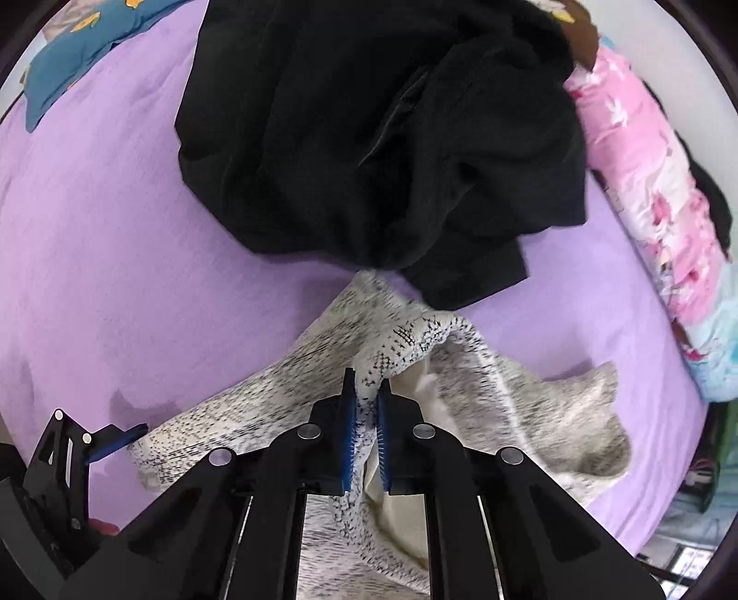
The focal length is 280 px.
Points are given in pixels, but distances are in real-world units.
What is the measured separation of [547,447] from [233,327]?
0.978ft

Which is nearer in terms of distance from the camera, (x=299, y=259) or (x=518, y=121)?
(x=518, y=121)

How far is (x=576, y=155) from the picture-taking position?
15.5 cm

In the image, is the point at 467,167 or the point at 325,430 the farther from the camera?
the point at 467,167

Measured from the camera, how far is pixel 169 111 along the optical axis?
21.5 cm

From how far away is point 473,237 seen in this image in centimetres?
22.7

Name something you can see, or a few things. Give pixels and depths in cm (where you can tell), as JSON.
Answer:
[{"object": "blue patterned cloth", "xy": [69, 69]}, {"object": "sweater", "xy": [388, 356], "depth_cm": 13.7}]

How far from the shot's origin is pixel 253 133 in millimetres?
132

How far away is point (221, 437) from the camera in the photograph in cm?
14.4

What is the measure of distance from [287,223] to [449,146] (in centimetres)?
10.7

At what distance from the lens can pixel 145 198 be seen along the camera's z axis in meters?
0.197

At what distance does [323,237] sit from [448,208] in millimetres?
80

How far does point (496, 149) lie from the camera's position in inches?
5.56

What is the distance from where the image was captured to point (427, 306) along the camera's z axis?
0.232 meters

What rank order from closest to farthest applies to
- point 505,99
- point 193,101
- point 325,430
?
point 325,430, point 505,99, point 193,101

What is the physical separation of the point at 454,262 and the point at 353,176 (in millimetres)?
114

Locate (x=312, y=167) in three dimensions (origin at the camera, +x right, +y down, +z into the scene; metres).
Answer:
(-0.029, -0.081, 0.148)

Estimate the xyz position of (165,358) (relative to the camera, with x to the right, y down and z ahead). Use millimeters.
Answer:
(-159, 40, 186)
